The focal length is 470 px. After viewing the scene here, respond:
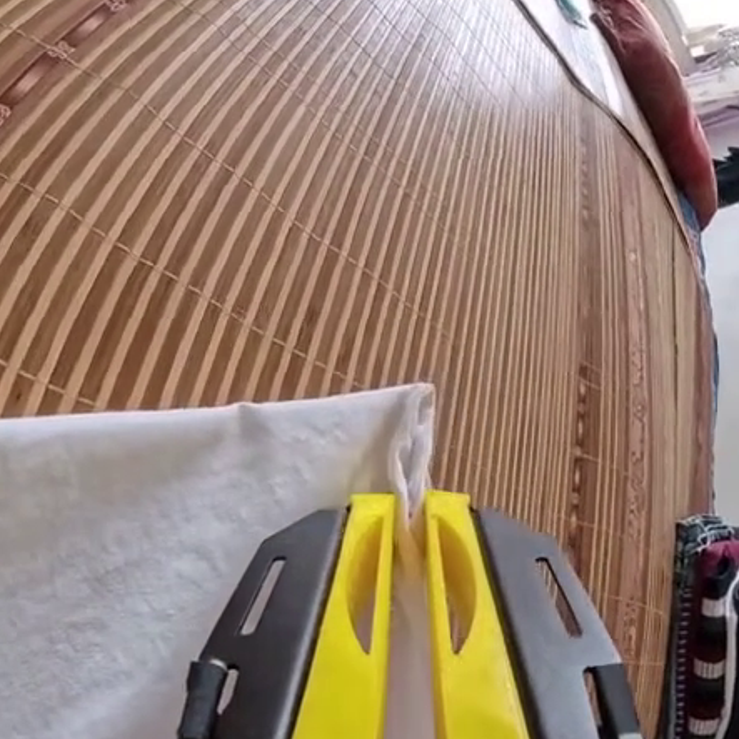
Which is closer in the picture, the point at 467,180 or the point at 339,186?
the point at 339,186

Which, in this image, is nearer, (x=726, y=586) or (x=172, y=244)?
(x=172, y=244)

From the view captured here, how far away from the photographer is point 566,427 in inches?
16.24

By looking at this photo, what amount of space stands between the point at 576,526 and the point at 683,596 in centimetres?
43.0

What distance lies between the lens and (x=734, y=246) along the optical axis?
282.8cm

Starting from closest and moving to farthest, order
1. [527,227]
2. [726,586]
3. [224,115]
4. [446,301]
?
[224,115] → [446,301] → [527,227] → [726,586]

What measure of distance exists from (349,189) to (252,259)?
0.092m

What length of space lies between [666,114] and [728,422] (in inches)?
84.00

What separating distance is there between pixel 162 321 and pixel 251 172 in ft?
0.322

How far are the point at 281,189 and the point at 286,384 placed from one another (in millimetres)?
107

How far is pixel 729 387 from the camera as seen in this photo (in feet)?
8.097

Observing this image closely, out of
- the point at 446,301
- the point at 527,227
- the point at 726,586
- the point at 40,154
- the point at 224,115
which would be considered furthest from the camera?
the point at 726,586

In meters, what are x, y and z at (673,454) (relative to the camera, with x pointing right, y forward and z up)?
(0.489, 0.658, -0.114)

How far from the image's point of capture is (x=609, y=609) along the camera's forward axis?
0.414 m

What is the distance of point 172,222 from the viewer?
7.85 inches

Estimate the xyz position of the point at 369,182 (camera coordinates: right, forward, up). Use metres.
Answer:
(-0.001, 0.300, 0.121)

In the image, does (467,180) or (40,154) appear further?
(467,180)

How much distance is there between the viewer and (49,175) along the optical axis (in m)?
0.165

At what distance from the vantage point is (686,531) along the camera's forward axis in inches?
25.61

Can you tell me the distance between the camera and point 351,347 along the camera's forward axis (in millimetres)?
255

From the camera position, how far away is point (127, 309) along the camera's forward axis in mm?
177

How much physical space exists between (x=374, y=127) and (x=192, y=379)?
0.741 feet

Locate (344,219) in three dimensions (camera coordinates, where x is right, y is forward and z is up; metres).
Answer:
(-0.015, 0.276, 0.088)
